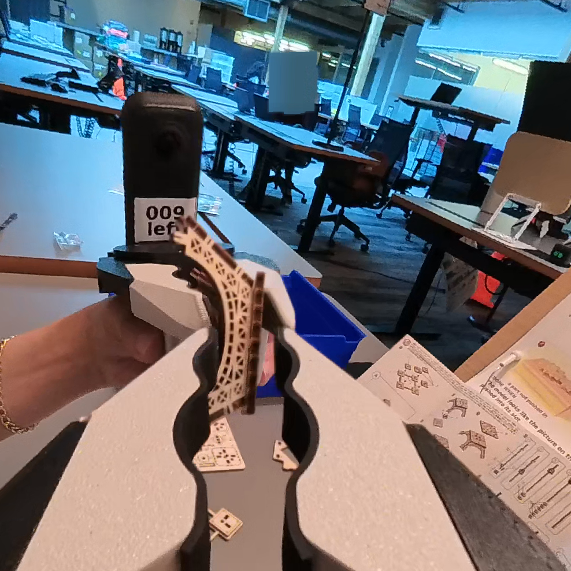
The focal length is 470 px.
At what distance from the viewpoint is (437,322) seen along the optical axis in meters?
3.163

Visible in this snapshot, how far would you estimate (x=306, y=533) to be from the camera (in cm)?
6.6

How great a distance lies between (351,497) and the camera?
0.240 ft

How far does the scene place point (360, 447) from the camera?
0.278ft

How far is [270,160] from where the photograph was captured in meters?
4.427

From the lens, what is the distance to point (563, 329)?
1.579 feet

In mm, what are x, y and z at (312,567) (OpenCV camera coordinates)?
(4, 43, 63)

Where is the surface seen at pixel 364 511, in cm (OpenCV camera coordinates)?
(1.3, 3.7, 7.1)

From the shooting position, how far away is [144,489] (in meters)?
0.071

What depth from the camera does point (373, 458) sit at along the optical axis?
0.082 meters

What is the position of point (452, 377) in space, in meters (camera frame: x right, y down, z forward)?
(0.178, 0.108, 0.509)

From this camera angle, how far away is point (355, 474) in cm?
7.8
